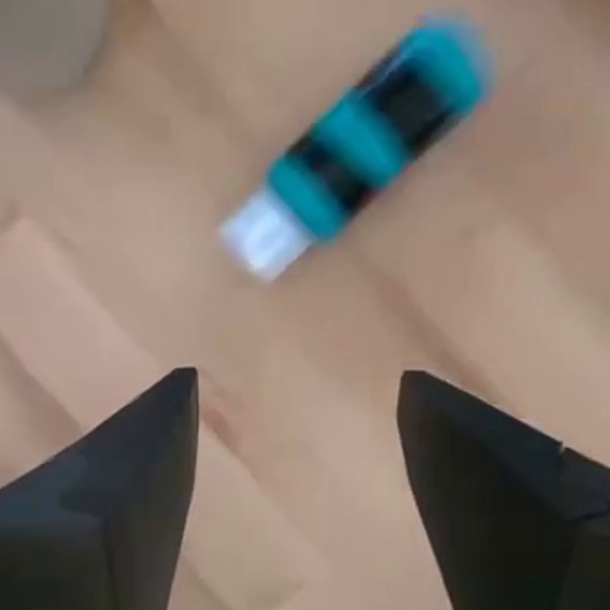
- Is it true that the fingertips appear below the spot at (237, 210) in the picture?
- Yes.
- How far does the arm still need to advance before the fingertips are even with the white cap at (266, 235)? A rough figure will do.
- 10 centimeters.
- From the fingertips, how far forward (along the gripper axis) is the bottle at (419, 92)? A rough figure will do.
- 10 centimeters forward.
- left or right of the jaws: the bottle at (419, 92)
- right
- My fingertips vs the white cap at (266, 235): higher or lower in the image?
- Lower.
